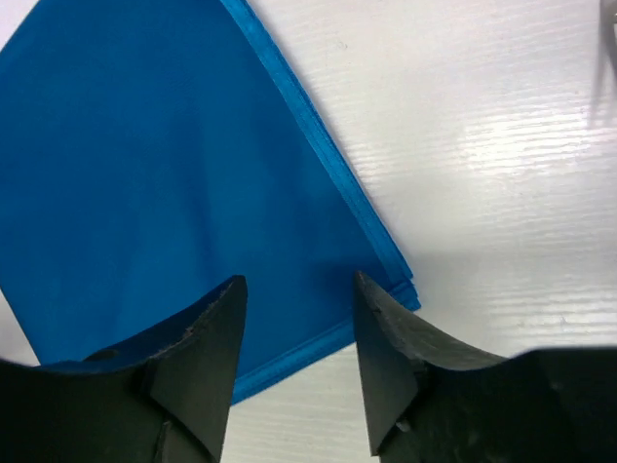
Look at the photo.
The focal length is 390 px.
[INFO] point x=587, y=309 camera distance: 0.163m.
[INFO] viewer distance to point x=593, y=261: 0.161m.
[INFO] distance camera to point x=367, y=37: 0.180m.
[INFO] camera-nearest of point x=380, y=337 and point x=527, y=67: Point x=380, y=337.
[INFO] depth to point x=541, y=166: 0.163m.
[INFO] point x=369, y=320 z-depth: 0.096m.
